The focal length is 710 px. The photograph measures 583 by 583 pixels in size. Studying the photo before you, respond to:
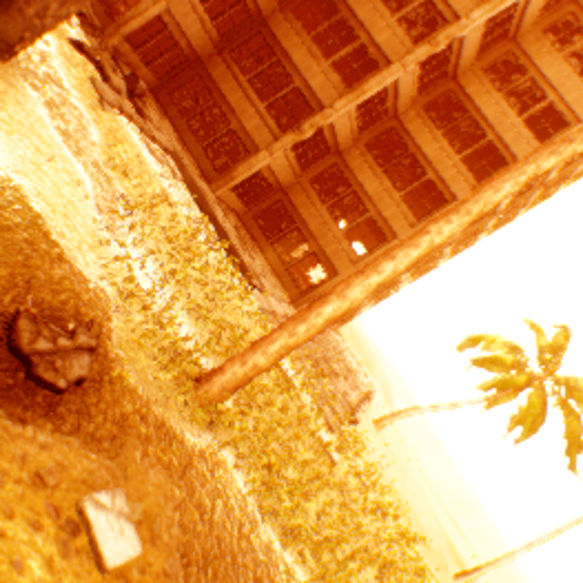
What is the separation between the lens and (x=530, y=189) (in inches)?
1603

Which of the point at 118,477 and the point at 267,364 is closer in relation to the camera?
the point at 118,477

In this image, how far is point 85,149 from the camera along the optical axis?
48.3 feet

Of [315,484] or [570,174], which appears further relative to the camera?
[570,174]

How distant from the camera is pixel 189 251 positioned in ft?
56.6

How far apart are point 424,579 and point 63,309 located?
698 inches

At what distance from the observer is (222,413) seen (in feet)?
38.4

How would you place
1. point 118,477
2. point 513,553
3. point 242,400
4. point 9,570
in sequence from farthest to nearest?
point 513,553, point 242,400, point 118,477, point 9,570

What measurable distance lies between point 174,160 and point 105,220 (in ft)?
31.4

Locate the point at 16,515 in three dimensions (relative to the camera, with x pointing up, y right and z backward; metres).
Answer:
(-2.26, -2.83, -7.15)

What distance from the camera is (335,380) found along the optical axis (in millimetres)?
28877

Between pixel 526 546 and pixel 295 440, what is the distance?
2172 centimetres

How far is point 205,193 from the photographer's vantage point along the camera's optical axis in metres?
24.2

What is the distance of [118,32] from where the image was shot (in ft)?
76.8

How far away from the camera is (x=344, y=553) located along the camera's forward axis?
15.6 metres

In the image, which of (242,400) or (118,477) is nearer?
(118,477)

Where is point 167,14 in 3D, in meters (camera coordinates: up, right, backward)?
(9.89, -4.48, -24.27)

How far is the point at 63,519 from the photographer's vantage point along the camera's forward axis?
7882 mm

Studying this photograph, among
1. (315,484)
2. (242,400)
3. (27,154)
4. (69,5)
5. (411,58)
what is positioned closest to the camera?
(27,154)

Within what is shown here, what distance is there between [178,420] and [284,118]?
97.2 ft

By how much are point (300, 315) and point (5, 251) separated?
15.9ft

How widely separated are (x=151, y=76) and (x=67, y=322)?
66.8 ft

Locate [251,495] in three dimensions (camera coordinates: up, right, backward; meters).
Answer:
(-3.11, -0.68, -11.19)
